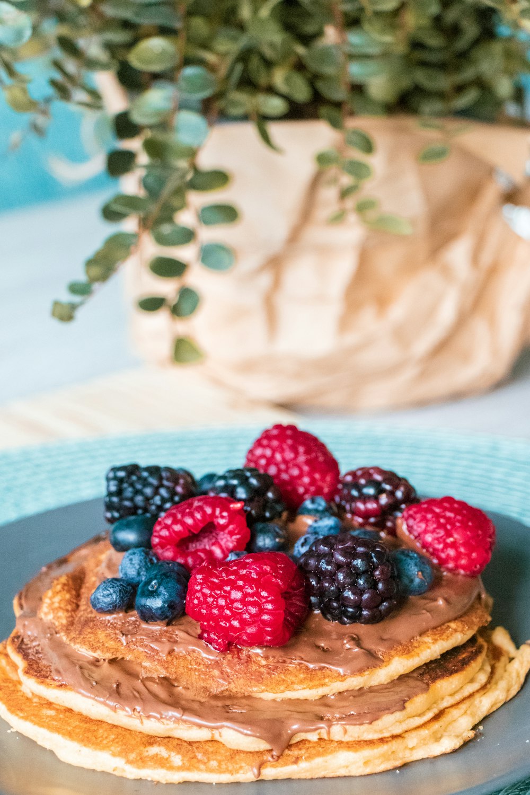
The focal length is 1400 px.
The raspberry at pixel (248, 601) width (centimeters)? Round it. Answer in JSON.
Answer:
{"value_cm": 2}
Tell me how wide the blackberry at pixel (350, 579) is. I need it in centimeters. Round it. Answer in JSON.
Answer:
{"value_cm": 2}
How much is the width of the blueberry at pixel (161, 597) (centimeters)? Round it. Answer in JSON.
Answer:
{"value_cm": 1}
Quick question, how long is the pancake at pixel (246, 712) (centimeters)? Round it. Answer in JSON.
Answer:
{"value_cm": 9}
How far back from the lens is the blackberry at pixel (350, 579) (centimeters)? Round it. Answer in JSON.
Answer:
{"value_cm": 26}
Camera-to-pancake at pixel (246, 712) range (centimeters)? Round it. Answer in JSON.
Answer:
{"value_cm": 26}
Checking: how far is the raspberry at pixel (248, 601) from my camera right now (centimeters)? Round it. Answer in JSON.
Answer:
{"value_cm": 26}
